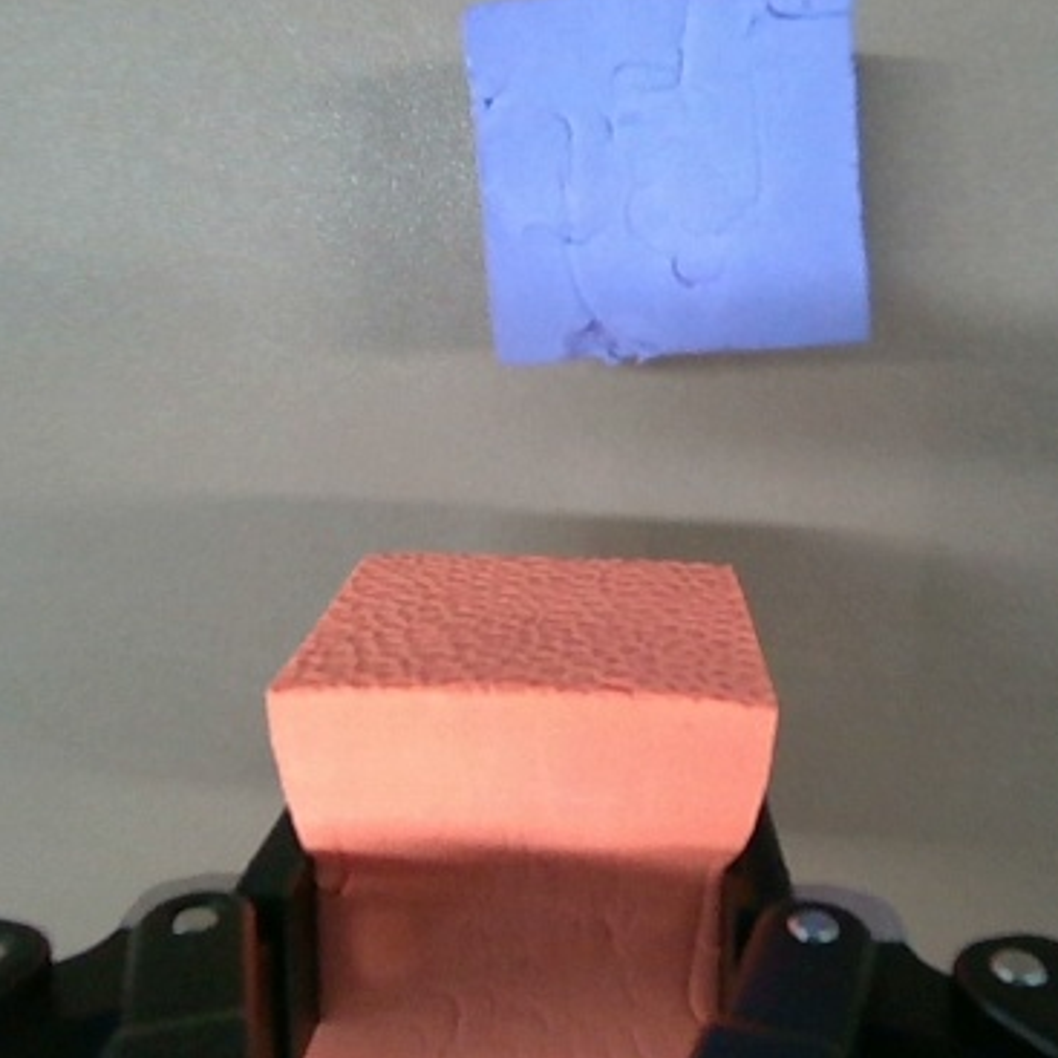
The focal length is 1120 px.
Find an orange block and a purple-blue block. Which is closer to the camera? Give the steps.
Orange block: pixel (526, 745), depth ≈ 13.0 cm
Purple-blue block: pixel (667, 125), depth ≈ 17.6 cm
Compare the depths: 13.0 < 17.6
Closer to the camera: orange block
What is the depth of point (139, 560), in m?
0.257
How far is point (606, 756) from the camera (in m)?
0.130
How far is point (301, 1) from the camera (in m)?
0.234
